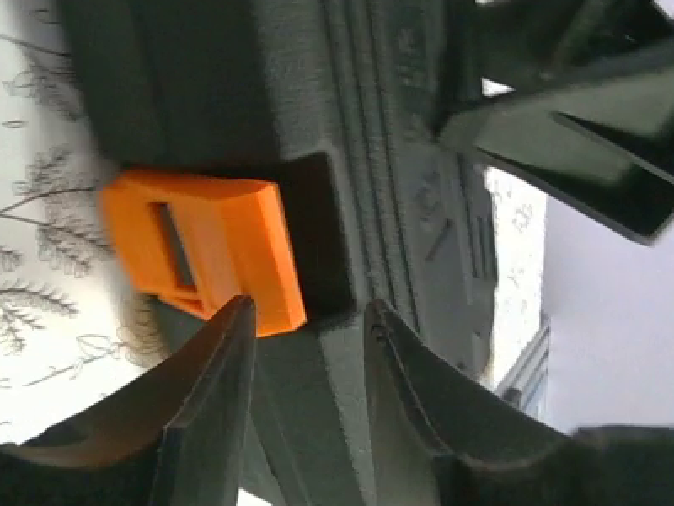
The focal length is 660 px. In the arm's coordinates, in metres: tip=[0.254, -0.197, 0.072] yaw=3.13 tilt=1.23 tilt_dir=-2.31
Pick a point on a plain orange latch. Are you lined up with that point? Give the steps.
Plain orange latch: at (201, 242)
Going straight down, the gripper lands at: (282, 305)
Offset right in the picture ~ -0.008 m
Offset up in the picture ~ 0.015 m
Picture right, in the arm's axes = (cos(yaw), sin(yaw)) = (cos(3.13), sin(3.13)) = (-1.000, 0.012)
Picture up, in the arm's axes = (-sin(yaw), cos(yaw)) = (-0.012, -1.000)
Move = offset right * picture right + offset up * picture up = -0.008 * (-1.000, 0.012) + 0.015 * (-0.012, -1.000) = (0.008, -0.015) m
New position = tip + move = (0.254, -0.197) + (0.008, -0.015) = (0.262, -0.212) m
Distance to move = sqrt(0.008**2 + (-0.015)**2) = 0.017 m
Lined up (within 0.02 m)? 0.017 < 0.02, so yes
